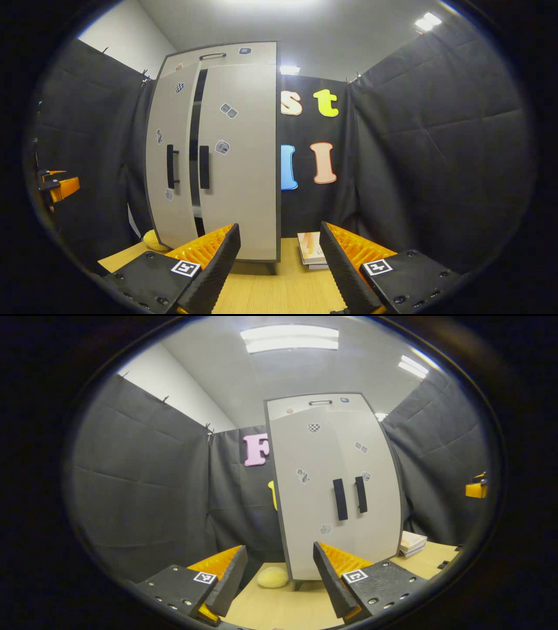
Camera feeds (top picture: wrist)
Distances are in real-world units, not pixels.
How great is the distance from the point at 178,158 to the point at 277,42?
60.5 centimetres

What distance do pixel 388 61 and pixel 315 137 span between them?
0.819 m

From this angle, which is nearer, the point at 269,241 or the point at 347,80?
the point at 269,241

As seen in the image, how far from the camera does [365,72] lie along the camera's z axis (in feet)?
3.193

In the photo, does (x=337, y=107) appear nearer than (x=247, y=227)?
No

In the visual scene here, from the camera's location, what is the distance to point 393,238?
0.695 metres

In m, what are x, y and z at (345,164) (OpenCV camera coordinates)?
(0.488, 0.066, 1.147)

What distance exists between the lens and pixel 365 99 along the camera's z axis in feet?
3.369

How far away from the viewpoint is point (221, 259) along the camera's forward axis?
92 mm

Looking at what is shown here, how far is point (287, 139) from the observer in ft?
3.591

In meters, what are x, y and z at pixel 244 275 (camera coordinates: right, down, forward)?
(-0.151, 0.581, 0.534)

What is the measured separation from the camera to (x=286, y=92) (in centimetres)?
111.5

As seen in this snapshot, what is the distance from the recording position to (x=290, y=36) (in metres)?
1.676

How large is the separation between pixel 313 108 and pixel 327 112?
0.120 meters

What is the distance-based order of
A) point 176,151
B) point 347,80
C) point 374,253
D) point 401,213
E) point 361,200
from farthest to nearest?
point 347,80 → point 361,200 → point 401,213 → point 176,151 → point 374,253

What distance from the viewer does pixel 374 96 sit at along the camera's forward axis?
92.0 cm

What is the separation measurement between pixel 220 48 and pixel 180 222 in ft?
2.366

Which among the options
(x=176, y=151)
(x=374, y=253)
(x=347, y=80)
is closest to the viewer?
(x=374, y=253)

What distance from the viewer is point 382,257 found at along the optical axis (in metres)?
0.077

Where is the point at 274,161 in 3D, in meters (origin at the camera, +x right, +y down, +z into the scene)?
(-0.014, 0.016, 0.482)

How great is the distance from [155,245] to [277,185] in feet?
2.363

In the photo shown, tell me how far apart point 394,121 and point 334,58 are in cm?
163.5

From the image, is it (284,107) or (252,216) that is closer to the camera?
(252,216)
